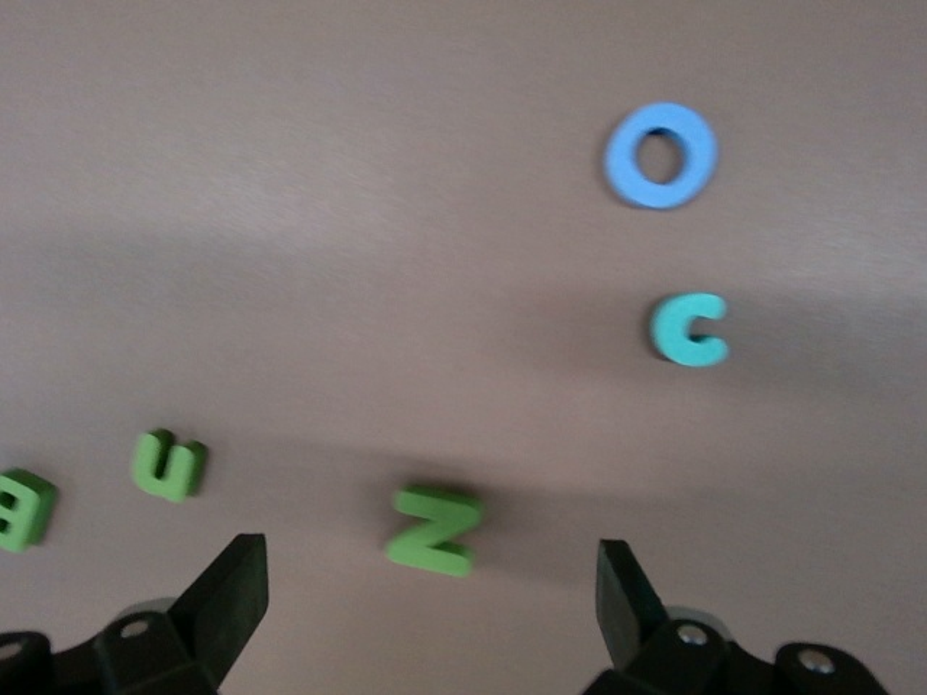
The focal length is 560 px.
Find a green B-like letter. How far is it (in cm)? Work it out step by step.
Pixel: (26, 495)
Edge pixels: (28, 472), (28, 546)
Size in pixels = 546 - 472 = 74 px
True size ≈ 3.1 cm
Distance = focal length × true size / size in pixels = 560 × 3.1 / 74 = 23.5 cm
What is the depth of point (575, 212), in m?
0.19
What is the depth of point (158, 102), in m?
0.20
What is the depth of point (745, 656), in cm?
10.6
